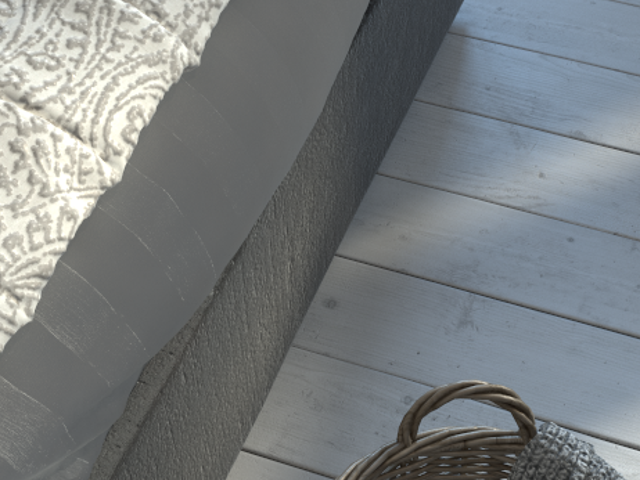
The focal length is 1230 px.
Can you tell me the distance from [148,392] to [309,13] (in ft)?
1.26

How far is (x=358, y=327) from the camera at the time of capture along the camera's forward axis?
4.96ft

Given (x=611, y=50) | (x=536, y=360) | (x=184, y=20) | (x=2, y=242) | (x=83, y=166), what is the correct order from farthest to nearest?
(x=611, y=50) → (x=536, y=360) → (x=184, y=20) → (x=83, y=166) → (x=2, y=242)

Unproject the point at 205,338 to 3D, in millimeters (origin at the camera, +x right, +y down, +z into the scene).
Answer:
(-107, 92, 1143)

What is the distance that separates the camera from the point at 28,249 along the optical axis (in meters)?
0.86

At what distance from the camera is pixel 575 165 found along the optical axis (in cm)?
169

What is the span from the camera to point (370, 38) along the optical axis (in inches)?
56.6

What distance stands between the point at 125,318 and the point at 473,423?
1.95ft

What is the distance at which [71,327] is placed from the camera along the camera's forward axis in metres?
0.90

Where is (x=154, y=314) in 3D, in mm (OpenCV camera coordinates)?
(-130, 59, 965)

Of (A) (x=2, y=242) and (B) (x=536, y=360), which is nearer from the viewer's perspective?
(A) (x=2, y=242)

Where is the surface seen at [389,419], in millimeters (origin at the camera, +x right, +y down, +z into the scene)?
(81, 209, 1413)

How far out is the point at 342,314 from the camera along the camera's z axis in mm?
1524

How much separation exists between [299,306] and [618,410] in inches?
15.4

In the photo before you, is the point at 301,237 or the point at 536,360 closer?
the point at 301,237

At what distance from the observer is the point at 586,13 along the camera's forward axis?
75.1 inches

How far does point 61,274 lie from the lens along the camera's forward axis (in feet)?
2.96

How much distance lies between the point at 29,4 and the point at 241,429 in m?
0.54

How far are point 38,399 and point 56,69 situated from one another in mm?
255

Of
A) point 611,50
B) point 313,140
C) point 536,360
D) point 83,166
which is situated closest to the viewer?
point 83,166

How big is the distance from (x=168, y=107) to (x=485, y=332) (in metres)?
0.62

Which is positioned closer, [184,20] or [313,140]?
[184,20]

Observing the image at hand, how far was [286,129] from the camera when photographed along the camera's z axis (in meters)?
1.12
